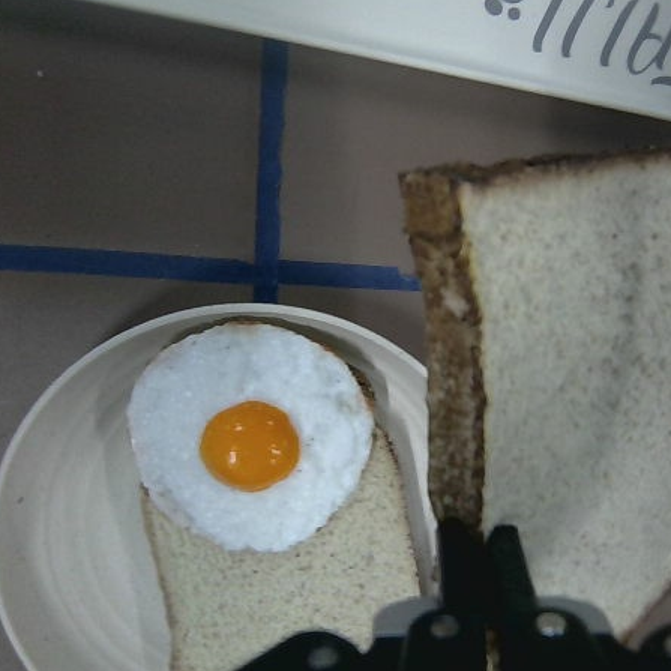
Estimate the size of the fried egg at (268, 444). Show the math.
True size ≈ 9.2 cm
Opposite edges: (142, 374), (352, 490)
Size in pixels = √((352 - 142)² + (490 - 374)²) = 240 px
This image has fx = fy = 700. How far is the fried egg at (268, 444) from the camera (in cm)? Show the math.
Distance = focal length × true size / size in pixels = 700 × 9.2 / 240 = 26.8 cm
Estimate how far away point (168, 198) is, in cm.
27.8
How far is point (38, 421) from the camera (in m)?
0.258
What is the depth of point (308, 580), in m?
0.287
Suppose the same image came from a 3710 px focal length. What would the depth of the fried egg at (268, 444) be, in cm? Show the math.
Distance = focal length × true size / size in pixels = 3710 × 9.2 / 240 = 142.2 cm
